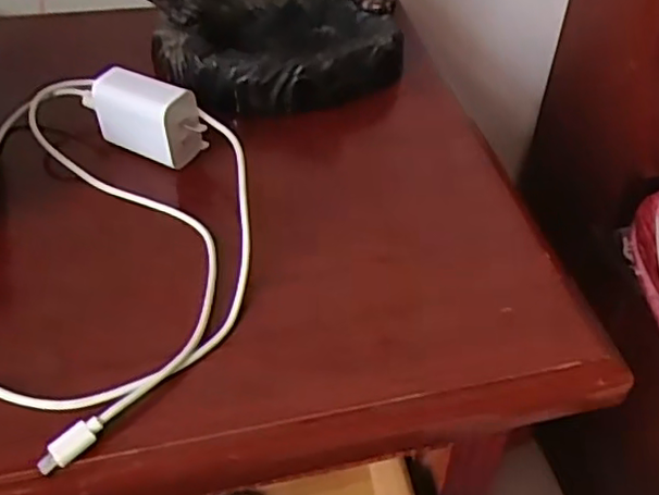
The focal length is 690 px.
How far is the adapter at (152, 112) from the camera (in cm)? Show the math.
Edges: (83, 97), (207, 146)
Physical span ≈ 8.0 cm
Span in the image = √((207 - 83)² + (146 - 97)²) = 133 px
Distance = focal length · physical span / span in the image = 690 · 8.0 / 133 = 41.5 cm
